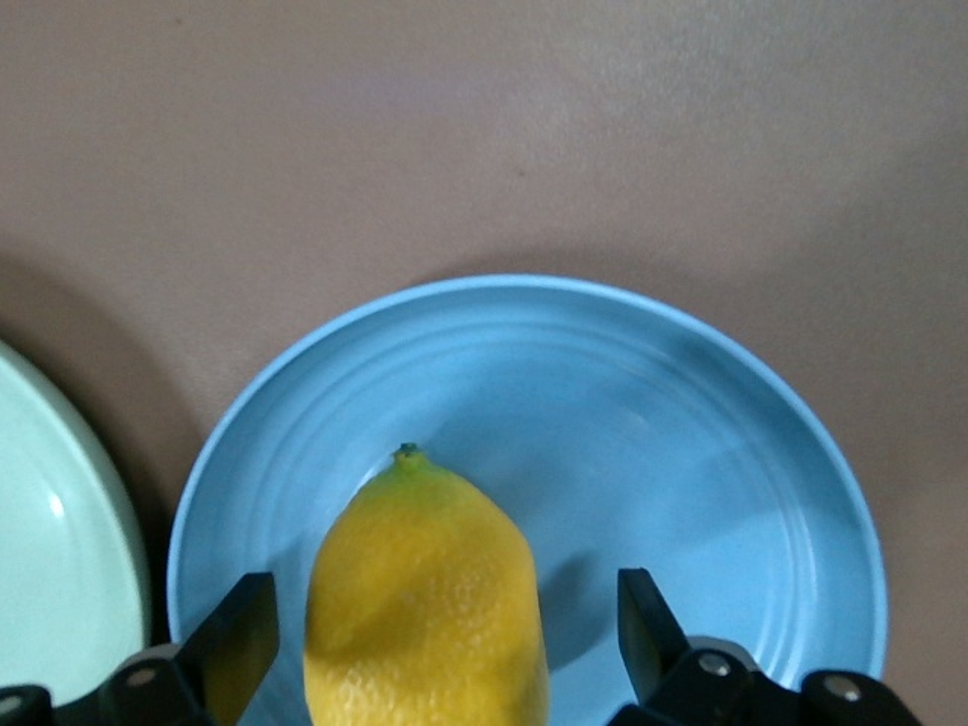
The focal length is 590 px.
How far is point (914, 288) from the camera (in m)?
0.160
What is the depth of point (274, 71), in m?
0.162
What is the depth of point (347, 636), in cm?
12.6
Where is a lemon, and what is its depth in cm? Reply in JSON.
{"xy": [425, 620], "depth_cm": 12.3}
